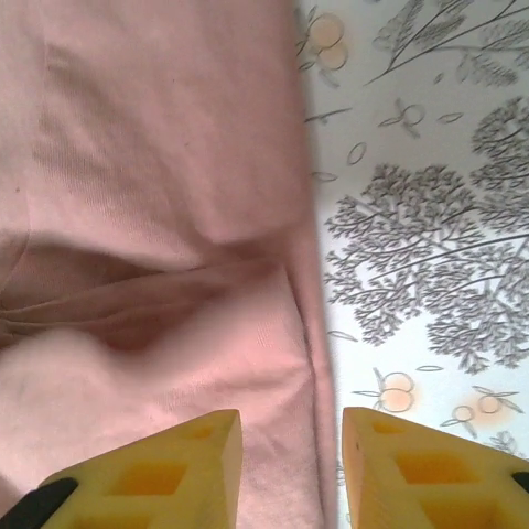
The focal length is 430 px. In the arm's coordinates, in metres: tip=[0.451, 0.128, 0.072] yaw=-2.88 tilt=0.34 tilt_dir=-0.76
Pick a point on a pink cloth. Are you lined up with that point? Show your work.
Pink cloth: at (129, 165)
Going straight down, the gripper lands at: (319, 345)
Error right in the image ~ -0.060 m
Error up in the image ~ 0.061 m
Image right, in the arm's axes = (cos(yaw), sin(yaw)) = (cos(-2.88), sin(-2.88)) = (-0.966, -0.259)
Image up, in the arm's axes = (-sin(yaw), cos(yaw)) = (0.259, -0.966)
Move = error right * image right + error up * image up = -0.060 * (-0.966, -0.259) + 0.061 * (0.259, -0.966) = (0.074, -0.043) m
Goal = tip + move = (0.451, 0.128) + (0.074, -0.043) = (0.525, 0.085) m
Length of the move = sqrt(0.074**2 + (-0.043)**2) = 0.086 m
Lined up (within 0.02 m)? 0.086 >= 0.02, so no
